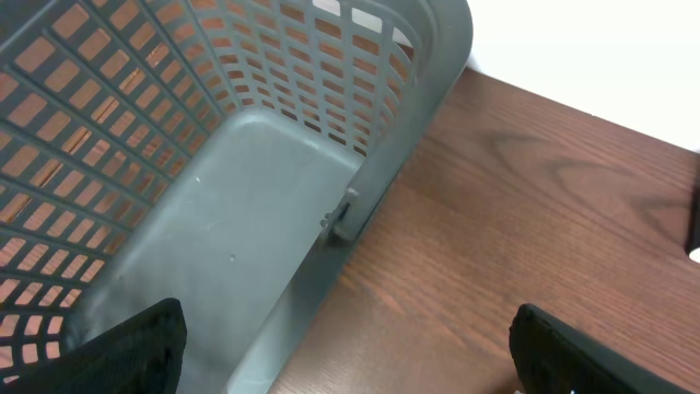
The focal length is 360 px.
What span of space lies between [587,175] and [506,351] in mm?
246

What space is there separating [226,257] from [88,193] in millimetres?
150

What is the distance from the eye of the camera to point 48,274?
0.344 metres

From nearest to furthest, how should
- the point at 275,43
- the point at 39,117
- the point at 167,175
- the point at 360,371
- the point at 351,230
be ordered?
1. the point at 351,230
2. the point at 39,117
3. the point at 275,43
4. the point at 360,371
5. the point at 167,175

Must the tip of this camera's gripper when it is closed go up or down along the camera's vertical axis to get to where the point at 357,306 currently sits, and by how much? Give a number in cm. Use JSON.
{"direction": "down", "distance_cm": 9.3}

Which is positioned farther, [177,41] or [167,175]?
[167,175]

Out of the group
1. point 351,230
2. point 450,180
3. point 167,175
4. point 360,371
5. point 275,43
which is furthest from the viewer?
point 450,180

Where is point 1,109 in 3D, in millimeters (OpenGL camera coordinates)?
(-254, 63, -255)

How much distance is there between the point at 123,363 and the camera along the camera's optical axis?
0.070 m

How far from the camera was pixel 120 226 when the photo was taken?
1.283 ft

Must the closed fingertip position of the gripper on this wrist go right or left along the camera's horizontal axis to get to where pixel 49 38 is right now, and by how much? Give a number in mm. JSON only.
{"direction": "left", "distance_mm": 223}

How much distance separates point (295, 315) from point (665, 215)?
0.492m

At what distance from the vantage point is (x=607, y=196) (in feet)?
1.446

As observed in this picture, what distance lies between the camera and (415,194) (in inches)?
17.94

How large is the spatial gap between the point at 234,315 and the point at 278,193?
147mm

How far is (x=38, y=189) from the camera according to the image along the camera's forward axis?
0.983 feet

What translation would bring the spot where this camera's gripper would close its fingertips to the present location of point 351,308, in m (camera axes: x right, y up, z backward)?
(-0.001, -0.094, -0.317)

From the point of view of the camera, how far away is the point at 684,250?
41.4 cm

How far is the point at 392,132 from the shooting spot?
0.173m

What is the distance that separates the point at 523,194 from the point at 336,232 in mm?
367

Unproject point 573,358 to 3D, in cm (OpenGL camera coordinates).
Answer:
(4.4, -3.2, -7.0)

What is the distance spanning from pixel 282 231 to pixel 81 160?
20.5cm

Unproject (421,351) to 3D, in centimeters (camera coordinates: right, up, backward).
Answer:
(7.6, -17.1, -39.2)

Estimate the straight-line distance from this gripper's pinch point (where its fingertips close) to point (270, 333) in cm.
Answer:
6.7

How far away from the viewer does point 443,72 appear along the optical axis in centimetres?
18.4

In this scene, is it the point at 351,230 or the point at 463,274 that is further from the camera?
the point at 463,274

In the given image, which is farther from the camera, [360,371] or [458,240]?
[458,240]
